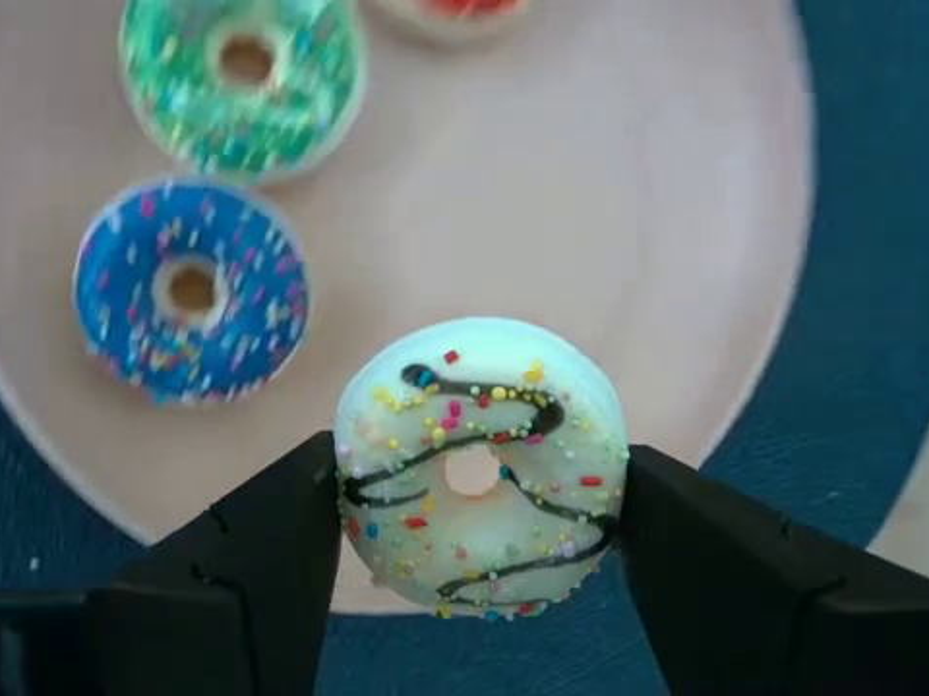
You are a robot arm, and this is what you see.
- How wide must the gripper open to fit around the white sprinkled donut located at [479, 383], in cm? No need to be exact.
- Around 4 cm across.
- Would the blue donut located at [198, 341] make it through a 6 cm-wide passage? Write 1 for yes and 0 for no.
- 1
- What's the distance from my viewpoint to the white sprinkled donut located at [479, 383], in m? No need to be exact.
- I'd say 0.08 m.
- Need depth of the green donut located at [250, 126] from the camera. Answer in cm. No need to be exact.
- About 12 cm from the camera.
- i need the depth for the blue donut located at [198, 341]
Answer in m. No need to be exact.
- Depth: 0.13 m.
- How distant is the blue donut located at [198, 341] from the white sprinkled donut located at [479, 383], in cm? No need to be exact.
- That's roughly 7 cm.
